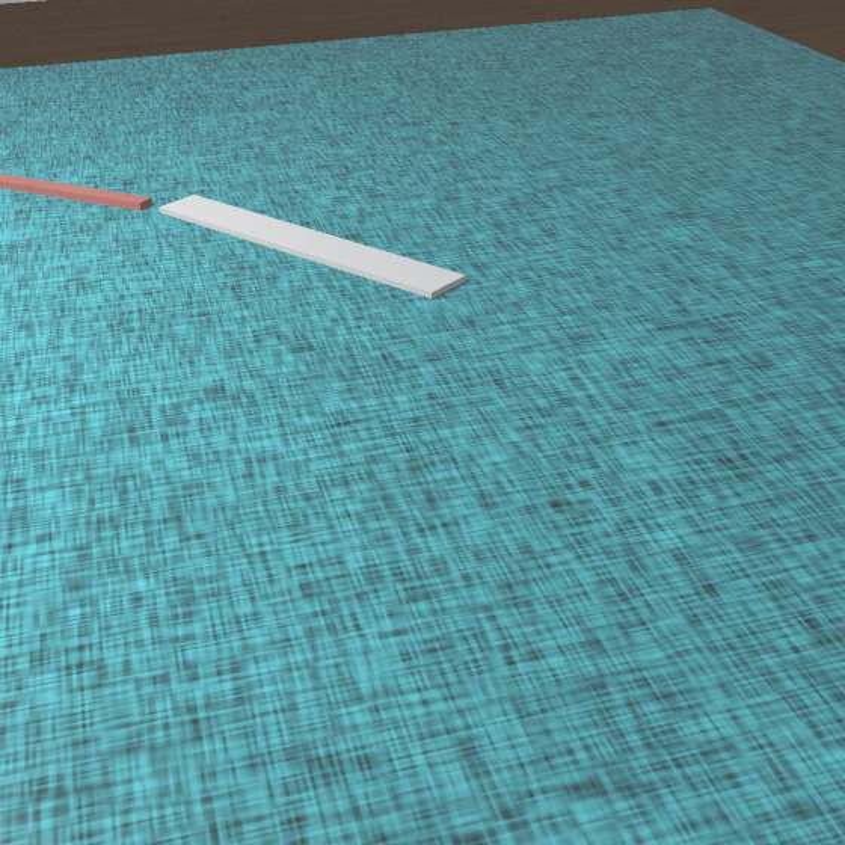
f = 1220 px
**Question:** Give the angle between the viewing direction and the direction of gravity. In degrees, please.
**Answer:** about 60°

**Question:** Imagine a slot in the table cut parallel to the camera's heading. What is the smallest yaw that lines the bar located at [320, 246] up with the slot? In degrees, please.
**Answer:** about 50°

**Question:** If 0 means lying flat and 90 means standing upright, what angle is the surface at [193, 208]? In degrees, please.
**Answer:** about 1°

